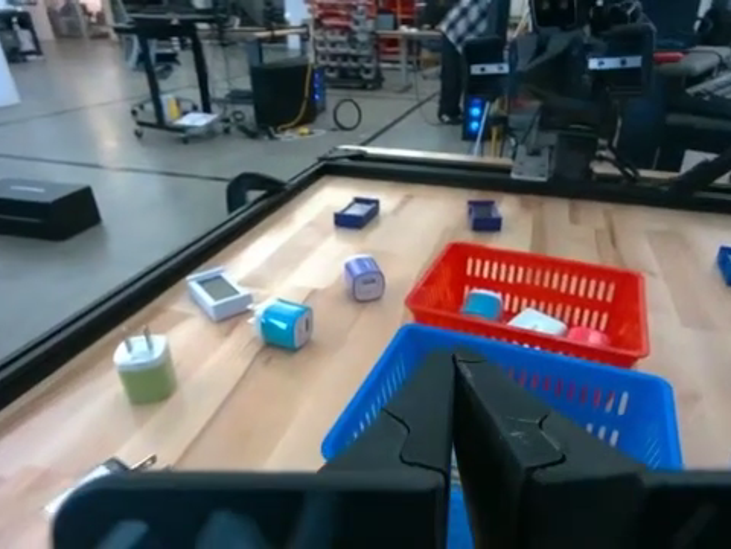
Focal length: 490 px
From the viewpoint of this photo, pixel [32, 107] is 502.8 cm away.
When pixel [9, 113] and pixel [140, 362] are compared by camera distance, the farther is pixel [9, 113].
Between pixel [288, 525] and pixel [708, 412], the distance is 35.9 cm.
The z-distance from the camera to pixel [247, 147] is 397.3 cm.
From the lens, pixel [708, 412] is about 30.2 cm away.
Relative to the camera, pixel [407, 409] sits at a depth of 7.3 cm.
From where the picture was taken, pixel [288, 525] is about 3.6 cm away.
